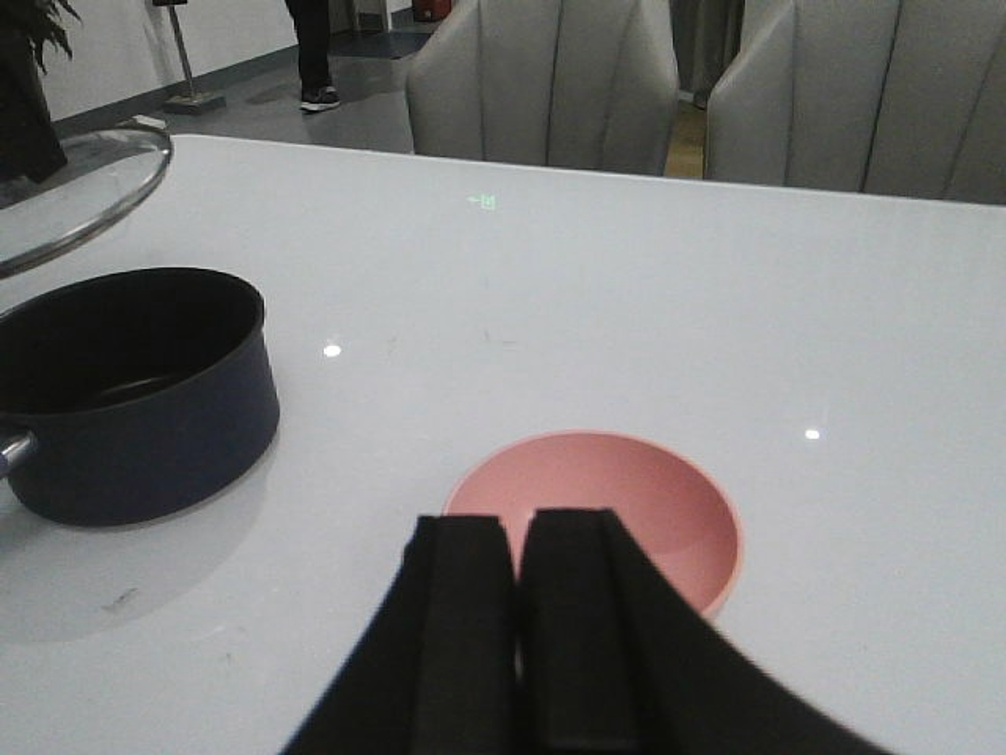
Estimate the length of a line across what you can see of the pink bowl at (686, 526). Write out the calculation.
Actual size ≈ 12.8 cm
Edges: (472, 472), (740, 546)
Apparent size = √((740 − 472)² + (546 − 472)²) = 278 px
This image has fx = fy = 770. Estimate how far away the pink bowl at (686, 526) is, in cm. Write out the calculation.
Depth = focal length × actual size ÷ apparent size = 770 × 12.8 ÷ 278 = 35.5 cm
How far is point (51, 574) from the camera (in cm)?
41.3
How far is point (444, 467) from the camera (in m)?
0.473
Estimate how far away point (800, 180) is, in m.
1.218
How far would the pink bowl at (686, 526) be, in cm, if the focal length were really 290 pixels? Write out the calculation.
Depth = focal length × actual size ÷ apparent size = 290 × 12.8 ÷ 278 = 13.4 cm
